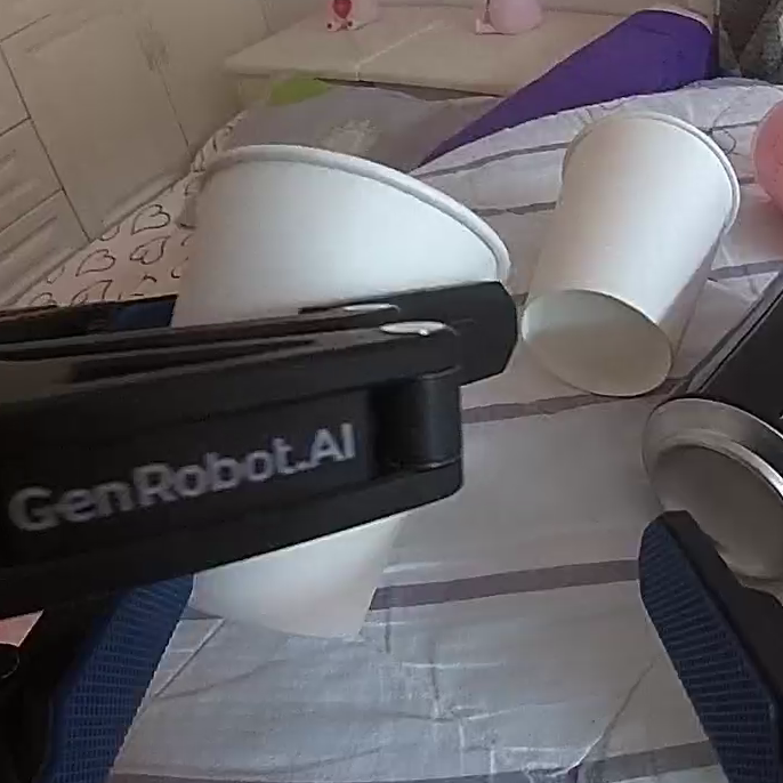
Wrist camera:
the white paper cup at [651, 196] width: 54 millimeters
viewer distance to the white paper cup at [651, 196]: 223 millimeters
